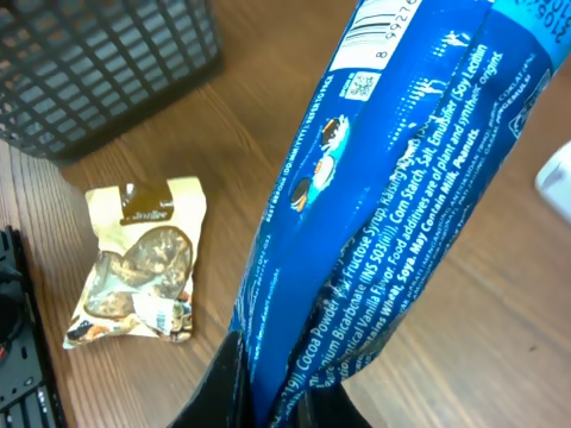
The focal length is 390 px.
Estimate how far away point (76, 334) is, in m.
0.44
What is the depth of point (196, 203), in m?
0.50
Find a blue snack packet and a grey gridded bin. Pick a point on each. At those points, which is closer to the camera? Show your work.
Blue snack packet: pixel (444, 64), depth ≈ 6.3 cm
Grey gridded bin: pixel (55, 70), depth ≈ 48.4 cm
Compare the depths: 6.3 < 48.4
Closer to the camera: blue snack packet
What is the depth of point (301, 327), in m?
0.07
